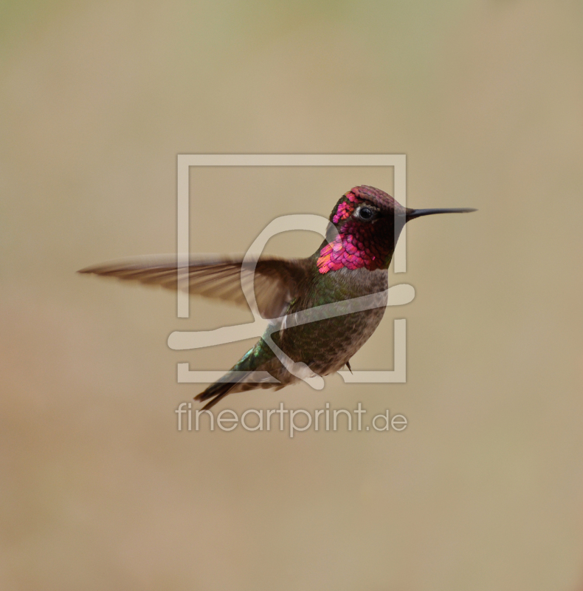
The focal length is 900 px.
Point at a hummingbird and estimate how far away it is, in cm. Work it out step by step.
Position in the image: (297, 291)
Edges: (82, 270), (468, 211)
Apparent span = √((468 - 82)² + (270 - 211)²) = 390 px
True span ≈ 10.0 cm
Distance = focal length · true span / apparent span = 900 · 10.0 / 390 = 23.1 cm
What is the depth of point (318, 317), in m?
0.23
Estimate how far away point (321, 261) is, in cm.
23.1
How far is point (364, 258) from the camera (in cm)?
22.2
